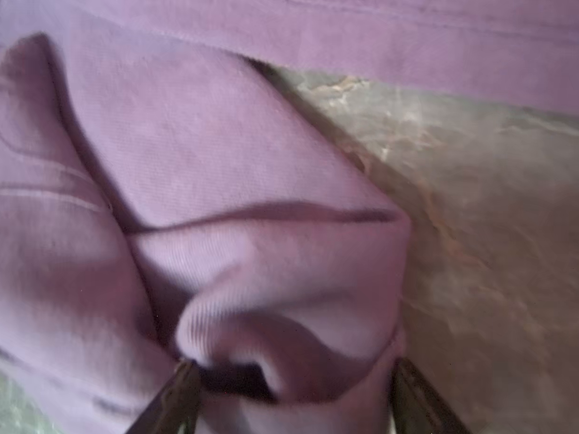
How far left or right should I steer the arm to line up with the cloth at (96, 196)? Left: 7.3 cm
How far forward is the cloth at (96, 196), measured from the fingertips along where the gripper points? Approximately 4.3 cm
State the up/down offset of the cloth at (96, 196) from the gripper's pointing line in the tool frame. Up: 3.7 cm
